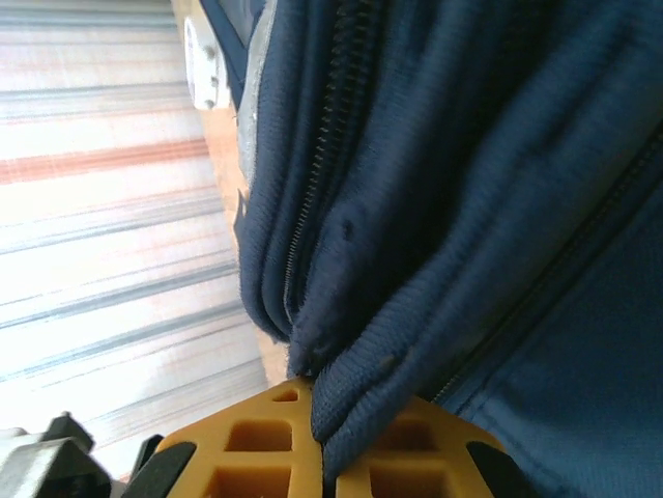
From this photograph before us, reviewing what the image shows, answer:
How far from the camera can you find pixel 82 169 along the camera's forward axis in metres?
0.635

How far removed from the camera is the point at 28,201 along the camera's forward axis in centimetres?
60.2

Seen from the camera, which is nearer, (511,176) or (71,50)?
(511,176)

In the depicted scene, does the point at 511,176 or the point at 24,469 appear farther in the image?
the point at 24,469

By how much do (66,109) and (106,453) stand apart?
1.794ft

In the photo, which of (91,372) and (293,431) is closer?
(293,431)

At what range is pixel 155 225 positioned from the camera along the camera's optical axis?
68.7 cm

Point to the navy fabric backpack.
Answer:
[465,209]

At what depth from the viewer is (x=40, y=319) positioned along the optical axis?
60.3cm

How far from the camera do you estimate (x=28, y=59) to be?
1.945 ft

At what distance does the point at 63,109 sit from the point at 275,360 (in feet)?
1.662

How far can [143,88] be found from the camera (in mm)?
671

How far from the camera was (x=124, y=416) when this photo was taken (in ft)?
2.148

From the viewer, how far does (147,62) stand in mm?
672

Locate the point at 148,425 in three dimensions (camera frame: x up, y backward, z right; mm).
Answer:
(-296, -668, -308)

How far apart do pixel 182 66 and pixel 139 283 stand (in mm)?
380

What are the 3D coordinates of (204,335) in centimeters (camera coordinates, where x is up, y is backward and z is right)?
(-15.6, -71.7, -22.8)

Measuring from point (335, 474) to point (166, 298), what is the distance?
0.696m
